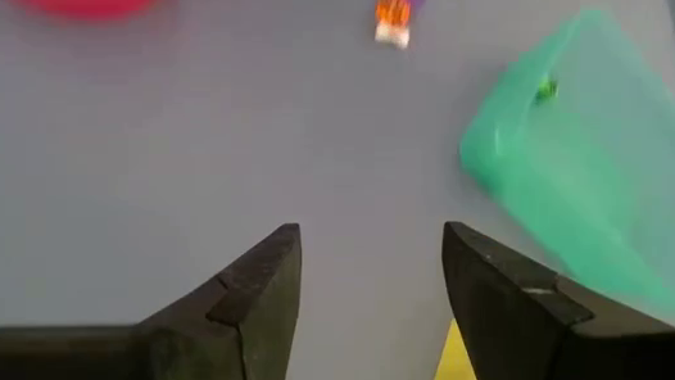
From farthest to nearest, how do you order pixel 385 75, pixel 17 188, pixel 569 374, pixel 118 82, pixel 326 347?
1. pixel 385 75
2. pixel 326 347
3. pixel 118 82
4. pixel 17 188
5. pixel 569 374

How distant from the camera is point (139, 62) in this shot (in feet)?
0.725

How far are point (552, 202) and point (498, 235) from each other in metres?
0.043

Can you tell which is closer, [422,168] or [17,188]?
[17,188]

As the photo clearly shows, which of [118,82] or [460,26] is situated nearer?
[118,82]

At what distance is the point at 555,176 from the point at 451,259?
0.887ft

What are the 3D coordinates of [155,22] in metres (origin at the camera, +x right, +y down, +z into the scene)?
(-0.101, -0.093, 0.227)

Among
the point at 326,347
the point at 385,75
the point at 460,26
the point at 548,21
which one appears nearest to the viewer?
the point at 326,347

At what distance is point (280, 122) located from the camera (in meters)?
0.247

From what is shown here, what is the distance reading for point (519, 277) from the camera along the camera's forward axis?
7.7 centimetres

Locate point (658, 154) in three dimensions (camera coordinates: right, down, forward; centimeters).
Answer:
(26.6, -2.9, 34.4)

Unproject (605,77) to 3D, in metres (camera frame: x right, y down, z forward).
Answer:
(0.212, -0.089, 0.328)

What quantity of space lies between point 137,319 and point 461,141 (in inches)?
8.93

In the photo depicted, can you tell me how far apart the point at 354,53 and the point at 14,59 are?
0.187m

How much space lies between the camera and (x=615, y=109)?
0.344 m

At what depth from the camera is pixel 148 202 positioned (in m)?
0.212

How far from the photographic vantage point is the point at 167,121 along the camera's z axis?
0.728 ft

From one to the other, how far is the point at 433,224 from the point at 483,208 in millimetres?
44

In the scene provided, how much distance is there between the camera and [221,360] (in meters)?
0.054

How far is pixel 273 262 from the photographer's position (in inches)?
3.27

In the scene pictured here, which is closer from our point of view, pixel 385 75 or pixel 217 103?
pixel 217 103

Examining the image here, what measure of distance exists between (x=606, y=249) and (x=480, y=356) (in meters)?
0.244

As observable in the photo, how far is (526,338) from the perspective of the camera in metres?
0.069
